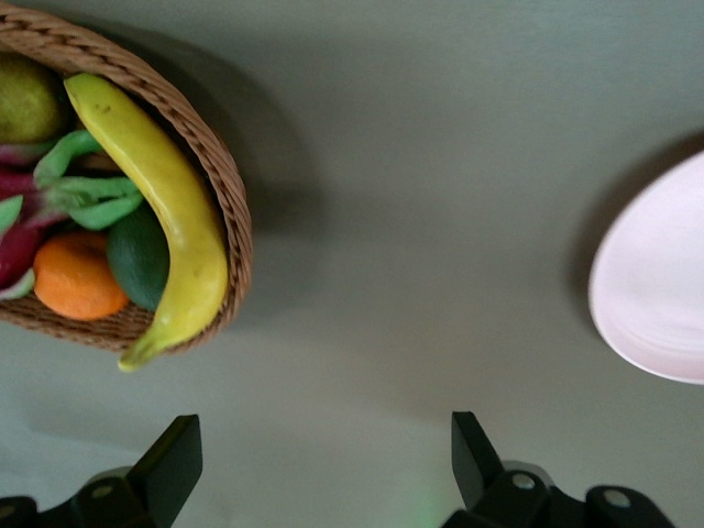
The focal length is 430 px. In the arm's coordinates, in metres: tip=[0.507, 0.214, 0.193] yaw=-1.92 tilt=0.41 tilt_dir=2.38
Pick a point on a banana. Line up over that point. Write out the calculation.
Banana: at (138, 145)
Going straight down, the gripper lands at: (380, 225)
Offset right in the picture ≈ -0.147 m
Offset up in the picture ≈ 0.072 m
Picture right, in the arm's axes = (cos(yaw), sin(yaw)) = (cos(-1.92), sin(-1.92)) = (-0.342, -0.940)
Picture up, in the arm's axes = (-sin(yaw), cos(yaw)) = (0.940, -0.342)
Move = offset right * picture right + offset up * picture up = -0.147 * (-0.342, -0.940) + 0.072 * (0.940, -0.342) = (0.118, 0.114) m
Target = tip + move = (0.507, 0.214) + (0.118, 0.114) = (0.625, 0.328) m
Distance to move = sqrt(0.118^2 + 0.114^2) = 0.164 m
Already lined up (within 0.02 m)? 0.164 >= 0.02, so no
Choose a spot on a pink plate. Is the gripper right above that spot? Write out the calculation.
Pink plate: at (646, 281)
Going straight down, the gripper lands at: (380, 225)
Offset right in the picture ≈ 0.201 m
Offset up in the picture ≈ -0.032 m
Picture right, in the arm's axes = (cos(yaw), sin(yaw)) = (cos(-1.92), sin(-1.92)) = (-0.342, -0.940)
Picture up, in the arm's axes = (-sin(yaw), cos(yaw)) = (0.940, -0.342)
Move = offset right * picture right + offset up * picture up = 0.201 * (-0.342, -0.940) + (-0.032) * (0.940, -0.342) = (-0.099, -0.178) m
Target = tip + move = (0.507, 0.214) + (-0.099, -0.178) = (0.408, 0.036) m
Distance to move = sqrt((-0.099)^2 + (-0.178)^2) = 0.204 m
Lined up (within 0.02 m)? 0.204 >= 0.02, so no
